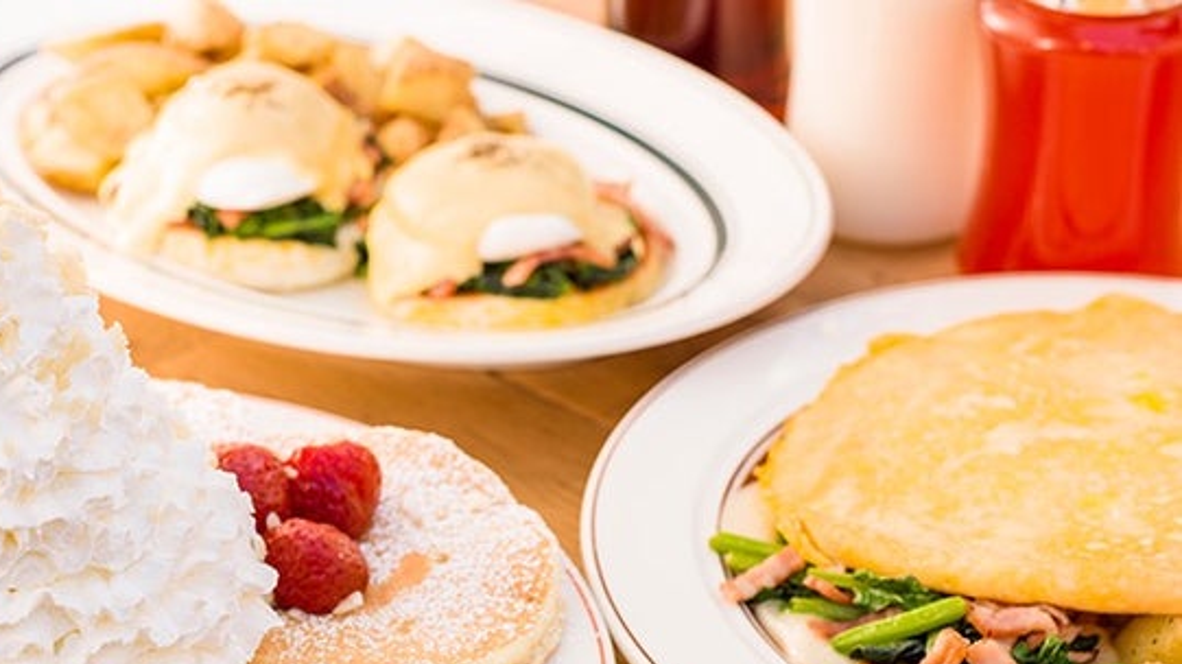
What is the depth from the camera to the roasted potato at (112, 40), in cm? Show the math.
Edge pixels: (51, 50), (169, 30)
True size parallel to the image plane ≈ 3.6 cm
Size in the image = √((169 − 51)² + (50 − 30)²) = 120 px
Focal length ≈ 3970 px
Depth = focal length × true size / size in the image = 3970 × 3.6 / 120 = 119.1 cm
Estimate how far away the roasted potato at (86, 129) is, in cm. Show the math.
Edge pixels: (127, 80), (47, 184)
True size parallel to the image plane ≈ 3.7 cm
Size in the image = √((127 − 47)² + (184 − 80)²) = 131 px
Depth = focal length × true size / size in the image = 3970 × 3.7 / 131 = 112.1 cm
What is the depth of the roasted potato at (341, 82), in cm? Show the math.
Edge pixels: (312, 69), (374, 115)
True size parallel to the image plane ≈ 2.3 cm
Size in the image = √((374 − 312)² + (115 − 69)²) = 77 px
Depth = focal length × true size / size in the image = 3970 × 2.3 / 77 = 118.6 cm
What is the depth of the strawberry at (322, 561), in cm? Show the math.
Edge pixels: (266, 561), (367, 562)
True size parallel to the image plane ≈ 2.2 cm
Size in the image = √((367 − 266)² + (562 − 561)²) = 101 px
Depth = focal length × true size / size in the image = 3970 × 2.2 / 101 = 86.5 cm
